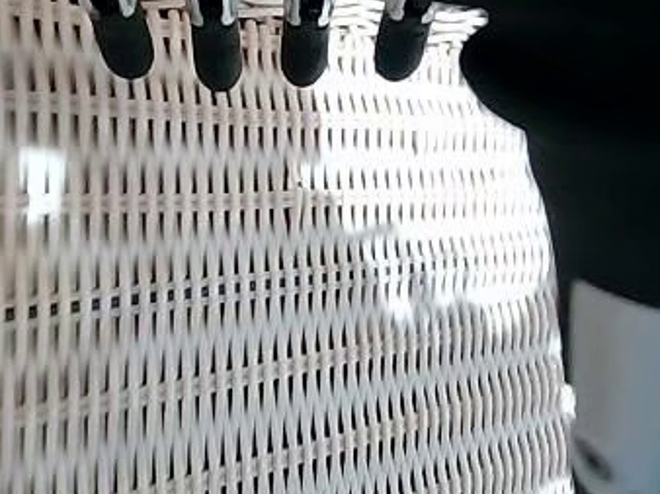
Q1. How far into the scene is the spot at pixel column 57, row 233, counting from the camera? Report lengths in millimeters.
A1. 169

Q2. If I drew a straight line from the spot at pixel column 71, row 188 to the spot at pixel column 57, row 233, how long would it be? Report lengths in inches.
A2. 0.6

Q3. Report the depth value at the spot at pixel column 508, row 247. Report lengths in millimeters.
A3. 279

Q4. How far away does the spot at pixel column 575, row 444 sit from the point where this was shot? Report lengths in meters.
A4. 0.085

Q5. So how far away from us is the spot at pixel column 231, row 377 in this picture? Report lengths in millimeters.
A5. 200

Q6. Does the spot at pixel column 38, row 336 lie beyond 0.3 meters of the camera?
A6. No

